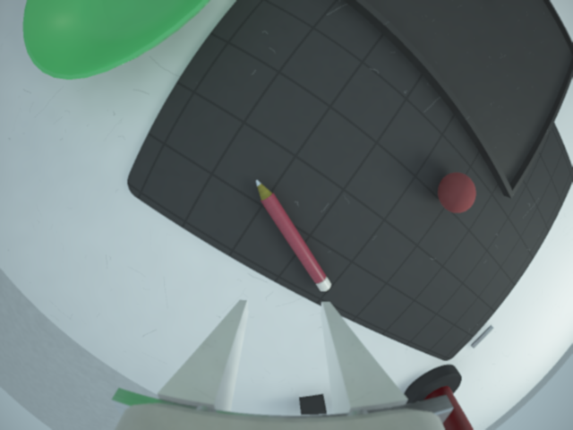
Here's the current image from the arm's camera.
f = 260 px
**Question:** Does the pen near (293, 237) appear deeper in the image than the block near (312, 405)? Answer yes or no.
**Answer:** No.

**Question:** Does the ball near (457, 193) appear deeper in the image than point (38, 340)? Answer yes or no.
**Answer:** No.

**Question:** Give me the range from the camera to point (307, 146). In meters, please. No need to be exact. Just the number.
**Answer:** 0.18

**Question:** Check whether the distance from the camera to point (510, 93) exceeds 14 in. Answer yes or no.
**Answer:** No.

